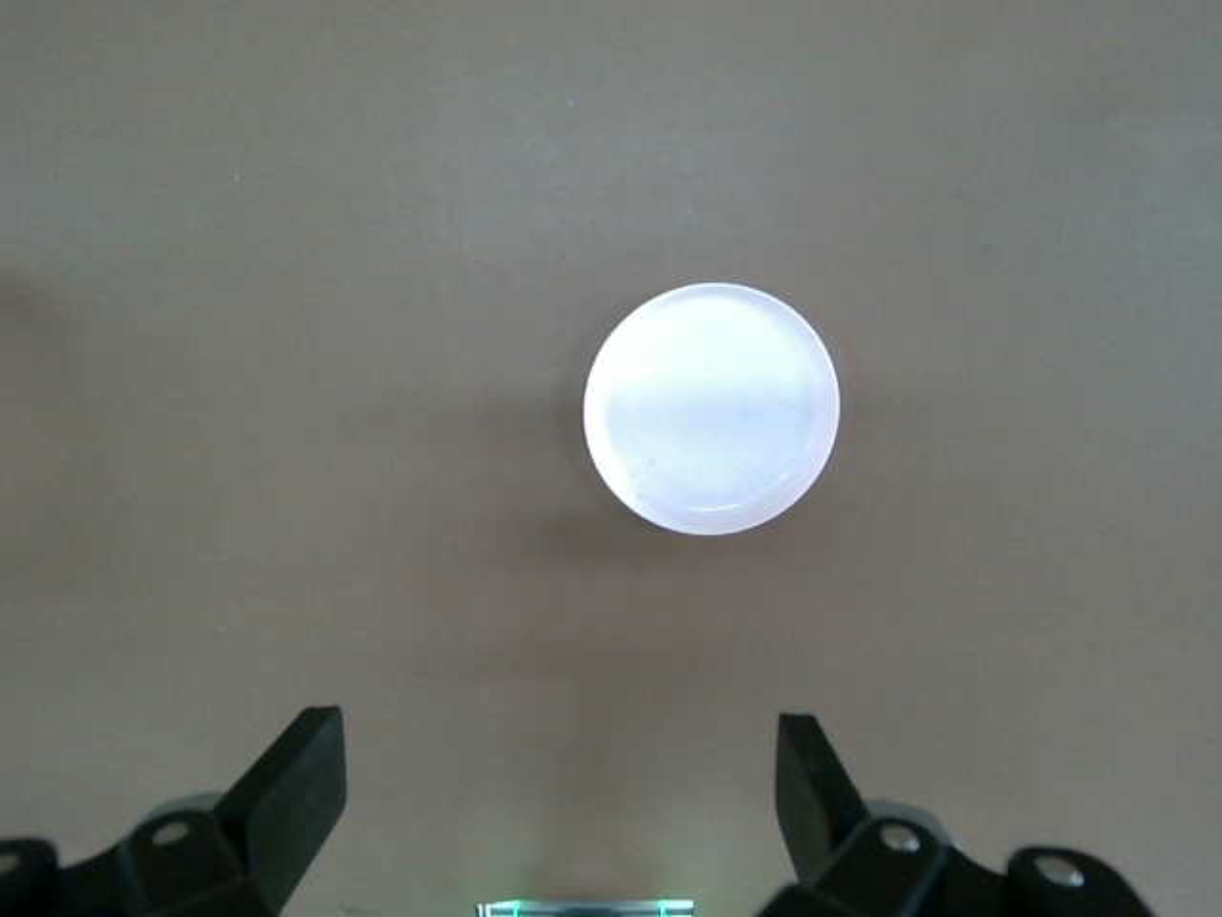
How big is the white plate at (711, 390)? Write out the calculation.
Physical span ≈ 18.4 cm
Edge pixels: (621, 499), (801, 319)
Span in pixels = √((801 − 621)² + (499 − 319)²) = 255 px
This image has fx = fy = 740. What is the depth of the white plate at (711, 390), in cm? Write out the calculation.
Depth = focal length × physical span ÷ span in pixels = 740 × 18.4 ÷ 255 = 53.4 cm
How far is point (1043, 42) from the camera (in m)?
0.49
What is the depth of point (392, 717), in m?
0.62
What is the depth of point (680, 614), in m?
0.59
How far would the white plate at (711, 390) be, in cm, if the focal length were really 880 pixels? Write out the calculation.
Depth = focal length × physical span ÷ span in pixels = 880 × 18.4 ÷ 255 = 63.5 cm
